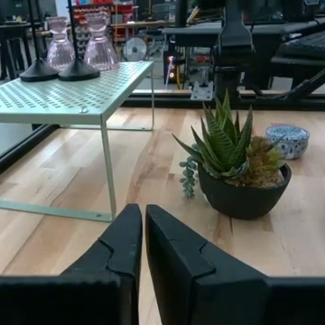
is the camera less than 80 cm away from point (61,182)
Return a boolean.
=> true
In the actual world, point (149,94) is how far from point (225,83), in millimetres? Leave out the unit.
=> 202
